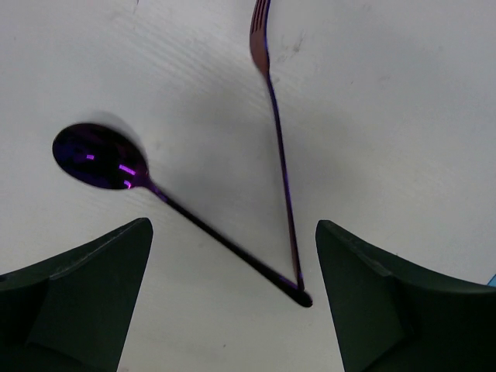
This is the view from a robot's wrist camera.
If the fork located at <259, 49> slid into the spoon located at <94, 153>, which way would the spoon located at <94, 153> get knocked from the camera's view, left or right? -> Left
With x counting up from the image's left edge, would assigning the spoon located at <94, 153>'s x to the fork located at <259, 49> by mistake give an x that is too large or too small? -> Too small
